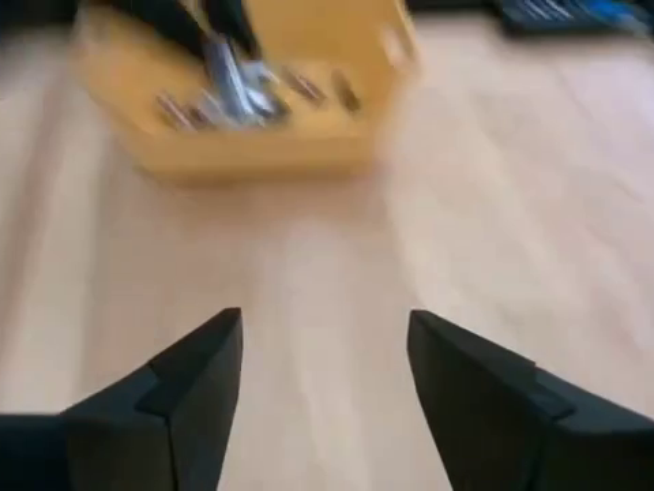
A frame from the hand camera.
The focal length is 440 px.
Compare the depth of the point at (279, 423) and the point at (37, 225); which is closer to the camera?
point at (279, 423)

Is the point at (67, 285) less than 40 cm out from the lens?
Yes

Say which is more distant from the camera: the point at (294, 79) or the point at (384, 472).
point at (294, 79)

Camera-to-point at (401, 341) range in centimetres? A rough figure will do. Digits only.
25

